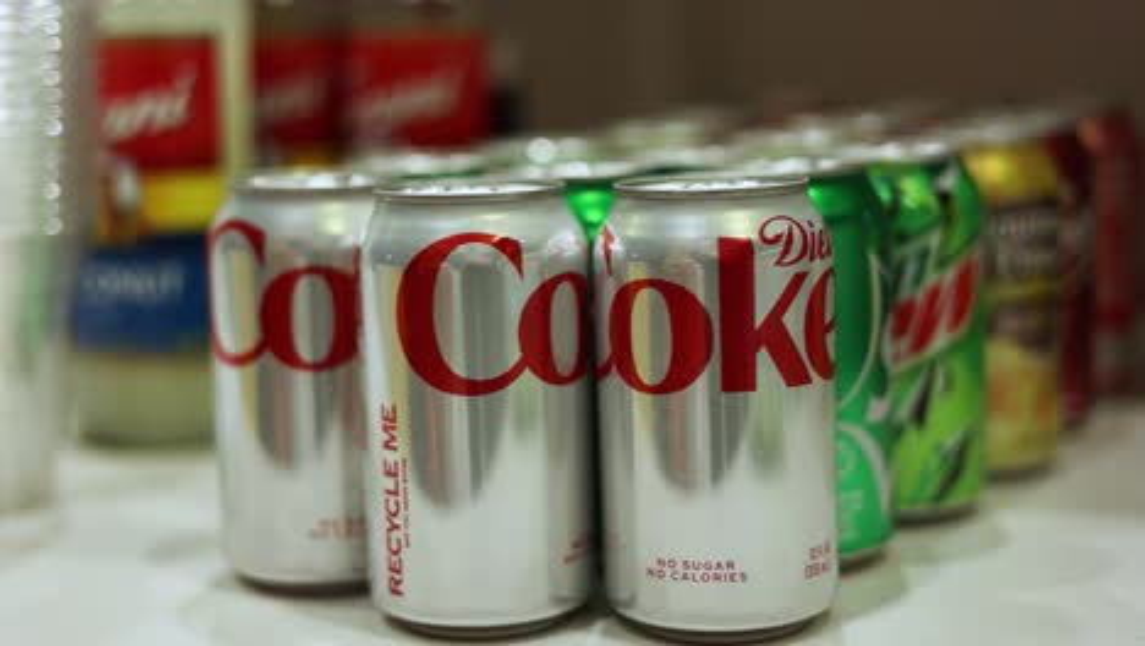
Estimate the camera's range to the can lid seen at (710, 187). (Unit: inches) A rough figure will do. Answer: 29 in from the camera.
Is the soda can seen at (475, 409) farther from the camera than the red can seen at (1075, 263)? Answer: nope
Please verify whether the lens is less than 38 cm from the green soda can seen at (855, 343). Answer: nope
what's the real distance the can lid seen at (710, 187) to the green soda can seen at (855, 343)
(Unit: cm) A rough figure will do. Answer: Looks like 9 cm.
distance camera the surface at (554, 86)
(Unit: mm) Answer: Roughly 1363 mm.
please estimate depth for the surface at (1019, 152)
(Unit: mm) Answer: About 906 mm.
